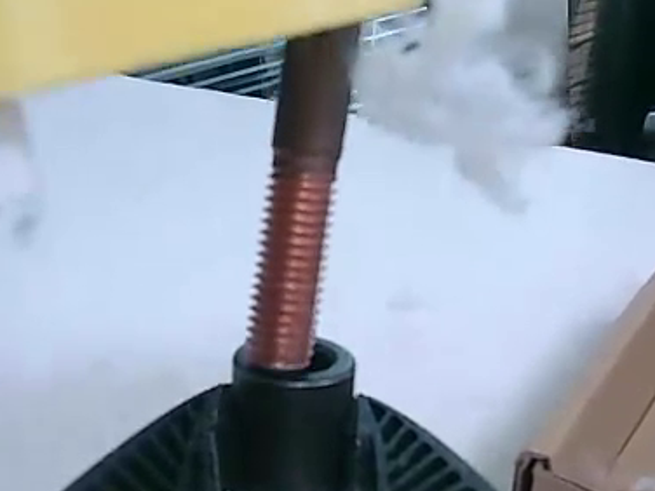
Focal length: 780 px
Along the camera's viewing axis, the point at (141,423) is 0.24 m out.
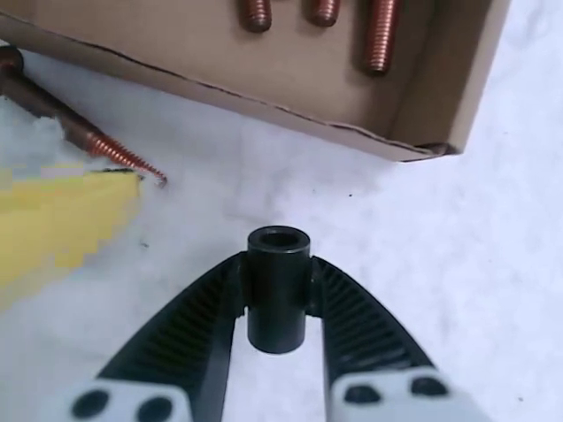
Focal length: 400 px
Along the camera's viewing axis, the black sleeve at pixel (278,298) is 0.12 m out.
